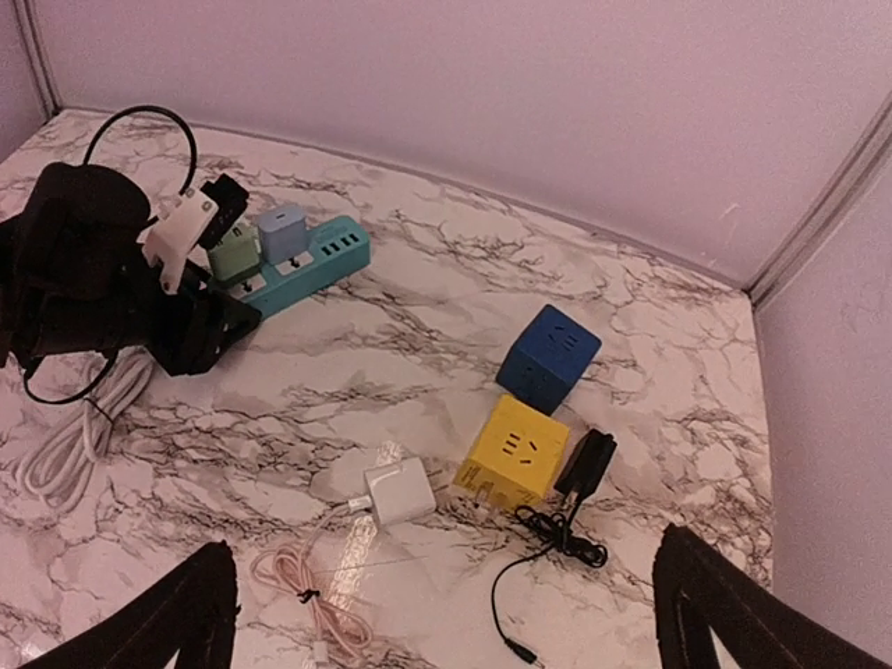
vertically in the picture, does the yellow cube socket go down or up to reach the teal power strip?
up
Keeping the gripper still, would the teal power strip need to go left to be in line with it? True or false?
False.
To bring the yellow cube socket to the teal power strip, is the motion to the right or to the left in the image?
left
